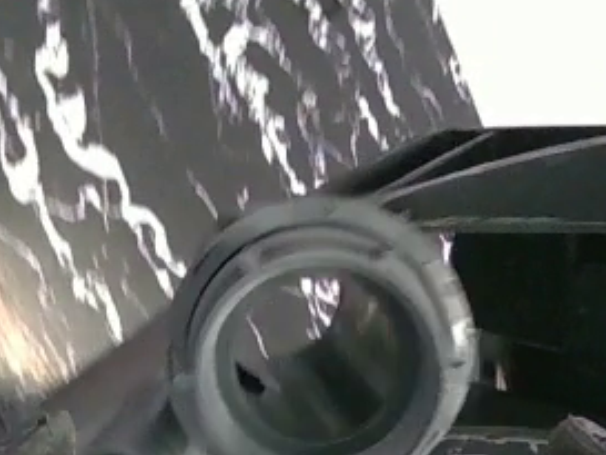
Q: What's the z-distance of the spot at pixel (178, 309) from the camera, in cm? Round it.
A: That's 18 cm.
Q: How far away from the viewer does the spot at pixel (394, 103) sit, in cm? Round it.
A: It's about 67 cm away.
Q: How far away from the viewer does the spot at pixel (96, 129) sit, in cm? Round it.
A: About 46 cm.
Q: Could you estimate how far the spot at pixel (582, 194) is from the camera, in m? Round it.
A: About 0.20 m from the camera.
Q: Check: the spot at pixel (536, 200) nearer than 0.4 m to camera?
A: yes
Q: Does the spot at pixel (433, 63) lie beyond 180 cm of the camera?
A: no
